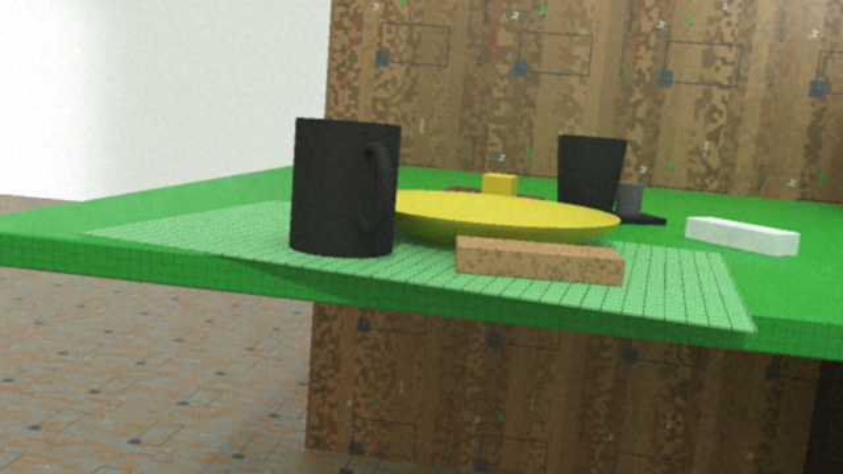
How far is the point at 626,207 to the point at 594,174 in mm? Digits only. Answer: 140
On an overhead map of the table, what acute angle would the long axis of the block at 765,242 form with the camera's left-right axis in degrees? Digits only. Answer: 58
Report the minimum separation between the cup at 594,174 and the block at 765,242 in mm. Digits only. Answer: 84
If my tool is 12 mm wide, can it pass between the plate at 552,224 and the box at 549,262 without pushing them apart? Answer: Yep.
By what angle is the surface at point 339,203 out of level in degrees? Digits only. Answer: 90
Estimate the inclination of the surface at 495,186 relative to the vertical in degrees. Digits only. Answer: 0
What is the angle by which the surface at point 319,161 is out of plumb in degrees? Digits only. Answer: 0
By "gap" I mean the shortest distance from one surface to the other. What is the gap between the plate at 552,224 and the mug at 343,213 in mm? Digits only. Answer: 10
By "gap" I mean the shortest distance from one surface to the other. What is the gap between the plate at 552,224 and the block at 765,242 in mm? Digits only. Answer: 149
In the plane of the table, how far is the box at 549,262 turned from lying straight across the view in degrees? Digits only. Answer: 2
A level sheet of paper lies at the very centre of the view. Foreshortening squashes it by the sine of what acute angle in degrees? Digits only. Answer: 9
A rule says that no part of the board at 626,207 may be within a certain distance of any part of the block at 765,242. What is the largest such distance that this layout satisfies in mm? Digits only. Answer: 85
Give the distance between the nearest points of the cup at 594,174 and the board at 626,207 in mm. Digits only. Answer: 13
